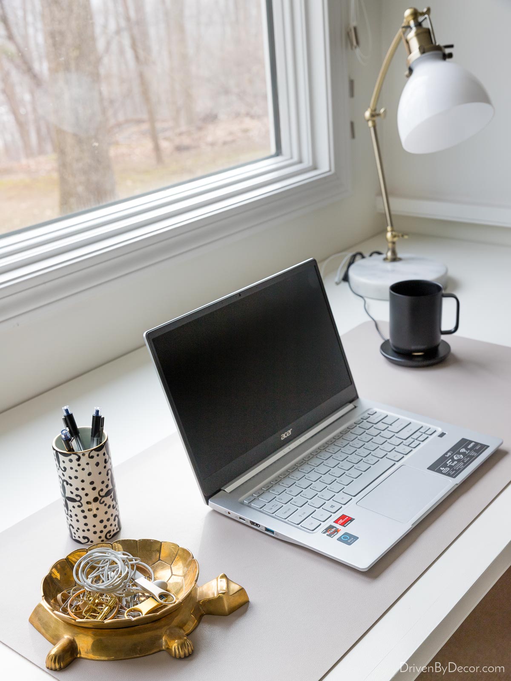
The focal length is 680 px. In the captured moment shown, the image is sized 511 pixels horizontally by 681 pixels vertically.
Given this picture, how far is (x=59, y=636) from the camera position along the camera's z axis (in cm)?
62

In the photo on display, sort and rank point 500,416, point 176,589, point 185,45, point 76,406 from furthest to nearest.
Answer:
point 185,45
point 76,406
point 500,416
point 176,589

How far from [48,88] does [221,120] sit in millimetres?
501

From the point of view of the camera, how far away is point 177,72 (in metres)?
1.56

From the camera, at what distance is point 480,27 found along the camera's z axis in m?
1.53

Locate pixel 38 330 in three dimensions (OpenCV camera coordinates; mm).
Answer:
(-362, -17, 1132)

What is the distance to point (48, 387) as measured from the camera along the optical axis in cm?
117

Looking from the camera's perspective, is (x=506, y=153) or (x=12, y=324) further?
(x=506, y=153)

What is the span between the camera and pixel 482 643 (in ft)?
4.17

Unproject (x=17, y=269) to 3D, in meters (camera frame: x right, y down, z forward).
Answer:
(-0.39, -0.12, 1.12)

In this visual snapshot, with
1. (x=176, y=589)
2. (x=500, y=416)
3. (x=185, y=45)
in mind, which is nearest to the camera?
(x=176, y=589)

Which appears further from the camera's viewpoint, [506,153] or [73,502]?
[506,153]

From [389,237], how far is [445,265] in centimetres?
14

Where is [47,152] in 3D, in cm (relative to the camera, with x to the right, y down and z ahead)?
(-40, -37, 132)

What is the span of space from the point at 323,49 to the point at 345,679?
1.34 m

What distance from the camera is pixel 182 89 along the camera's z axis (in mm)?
1589

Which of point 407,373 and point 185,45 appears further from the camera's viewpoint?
point 185,45

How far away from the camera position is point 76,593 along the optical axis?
65cm

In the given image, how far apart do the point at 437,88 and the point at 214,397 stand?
2.11ft

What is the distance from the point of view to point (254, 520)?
752 millimetres

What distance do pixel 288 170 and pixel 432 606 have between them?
3.78 feet

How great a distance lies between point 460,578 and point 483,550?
0.17 feet

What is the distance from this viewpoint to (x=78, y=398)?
1.13m
